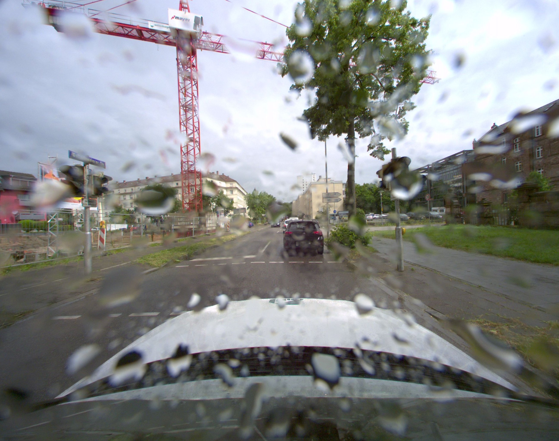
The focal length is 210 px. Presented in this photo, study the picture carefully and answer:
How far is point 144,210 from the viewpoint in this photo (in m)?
44.2

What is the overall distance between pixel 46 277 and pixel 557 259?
13384 mm

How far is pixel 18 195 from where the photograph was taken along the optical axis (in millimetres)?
42431

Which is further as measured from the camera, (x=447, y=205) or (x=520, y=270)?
(x=447, y=205)

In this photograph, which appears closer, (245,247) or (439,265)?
(439,265)

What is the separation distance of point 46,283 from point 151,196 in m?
41.9

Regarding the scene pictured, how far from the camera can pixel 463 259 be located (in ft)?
20.1

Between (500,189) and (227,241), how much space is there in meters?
59.3

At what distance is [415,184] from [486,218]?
51.8ft

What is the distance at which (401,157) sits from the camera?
5.27 meters

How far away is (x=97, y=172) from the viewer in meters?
6.06

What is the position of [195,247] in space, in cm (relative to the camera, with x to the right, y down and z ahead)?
(-501, 156, 1195)

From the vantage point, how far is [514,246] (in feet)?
22.4

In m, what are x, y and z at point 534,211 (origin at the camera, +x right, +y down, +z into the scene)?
(15.22, -0.49, 12.68)

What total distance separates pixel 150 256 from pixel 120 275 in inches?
100

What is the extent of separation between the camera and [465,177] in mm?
54198

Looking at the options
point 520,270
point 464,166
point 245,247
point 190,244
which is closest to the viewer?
point 520,270

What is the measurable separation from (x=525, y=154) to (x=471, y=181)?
57.7 ft

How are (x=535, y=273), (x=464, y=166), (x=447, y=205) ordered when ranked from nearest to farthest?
(x=535, y=273) < (x=447, y=205) < (x=464, y=166)

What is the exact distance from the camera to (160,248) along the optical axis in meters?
11.8

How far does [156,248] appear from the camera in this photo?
39.8 ft

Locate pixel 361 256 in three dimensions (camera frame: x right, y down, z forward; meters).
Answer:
(2.90, 1.38, 7.79)

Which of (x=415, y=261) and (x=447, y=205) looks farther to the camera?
(x=447, y=205)
